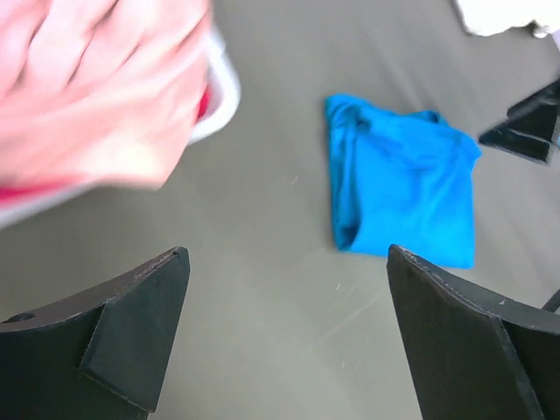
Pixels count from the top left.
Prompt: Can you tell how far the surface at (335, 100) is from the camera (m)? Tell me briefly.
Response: The surface at (335, 100) sits about 0.441 m away.

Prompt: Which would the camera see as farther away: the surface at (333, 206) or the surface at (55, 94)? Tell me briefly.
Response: I think the surface at (333, 206).

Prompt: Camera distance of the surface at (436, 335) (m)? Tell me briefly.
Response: I'd estimate 0.099 m.

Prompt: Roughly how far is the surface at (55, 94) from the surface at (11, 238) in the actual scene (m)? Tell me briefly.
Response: Approximately 0.185 m.

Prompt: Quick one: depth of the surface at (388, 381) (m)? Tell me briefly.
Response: Its depth is about 0.434 m.

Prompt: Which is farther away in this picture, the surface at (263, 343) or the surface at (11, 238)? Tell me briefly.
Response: The surface at (263, 343) is the more distant one.

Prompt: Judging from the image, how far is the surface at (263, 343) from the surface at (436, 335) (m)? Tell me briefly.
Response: Looks like 0.318 m.

